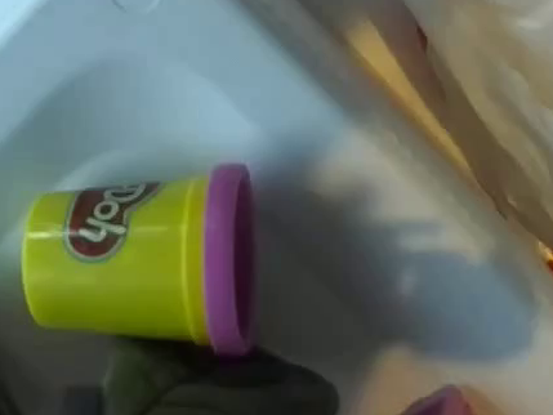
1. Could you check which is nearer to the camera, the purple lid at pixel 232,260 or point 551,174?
The purple lid at pixel 232,260.
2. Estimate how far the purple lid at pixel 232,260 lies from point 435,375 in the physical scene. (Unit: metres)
Approximately 0.086 m.
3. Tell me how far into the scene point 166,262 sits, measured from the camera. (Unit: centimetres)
Approximately 22.8 cm.
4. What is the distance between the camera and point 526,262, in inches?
Approximately 11.3 in.
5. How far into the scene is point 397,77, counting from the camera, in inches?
Approximately 16.3 in.
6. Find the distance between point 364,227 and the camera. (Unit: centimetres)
Approximately 26.5 cm.
